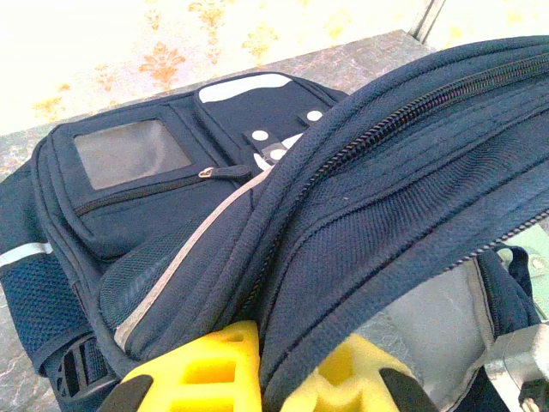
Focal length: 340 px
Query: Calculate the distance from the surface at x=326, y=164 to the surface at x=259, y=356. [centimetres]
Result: About 4.3 centimeters.
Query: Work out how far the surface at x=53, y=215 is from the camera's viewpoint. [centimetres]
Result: About 24.7 centimeters.
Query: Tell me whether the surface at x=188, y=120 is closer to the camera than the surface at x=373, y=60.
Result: Yes.
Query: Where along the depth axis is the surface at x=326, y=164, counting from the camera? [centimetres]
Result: About 7.4 centimeters.
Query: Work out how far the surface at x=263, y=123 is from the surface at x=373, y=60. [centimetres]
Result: About 33.1 centimeters.
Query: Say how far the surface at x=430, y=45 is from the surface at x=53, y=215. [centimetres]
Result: About 67.3 centimeters.
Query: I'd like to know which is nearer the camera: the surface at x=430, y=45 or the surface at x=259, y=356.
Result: The surface at x=259, y=356.
